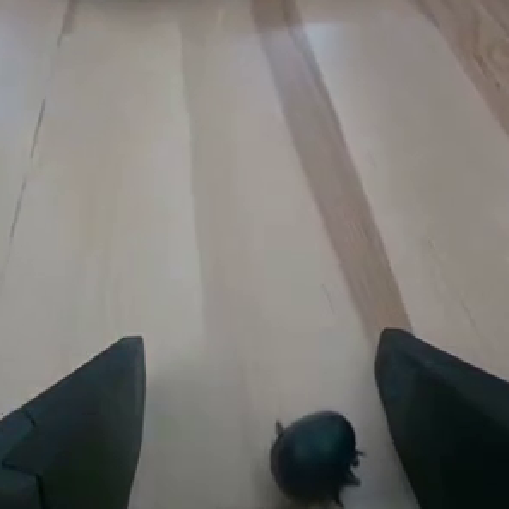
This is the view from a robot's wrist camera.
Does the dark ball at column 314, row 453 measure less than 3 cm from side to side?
Yes

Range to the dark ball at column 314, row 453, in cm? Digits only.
9

